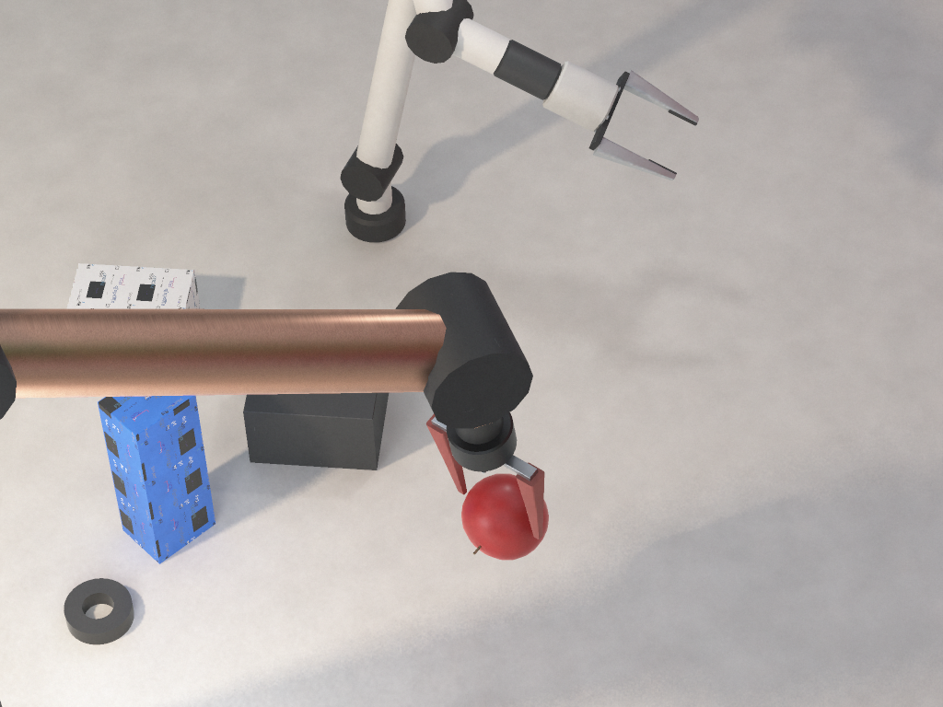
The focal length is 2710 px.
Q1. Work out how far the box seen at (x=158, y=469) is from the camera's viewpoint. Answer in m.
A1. I'd estimate 2.68m.

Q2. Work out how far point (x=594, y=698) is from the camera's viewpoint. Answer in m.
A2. I'd estimate 2.66m.

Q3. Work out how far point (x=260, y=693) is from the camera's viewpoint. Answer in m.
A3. I'd estimate 2.67m.

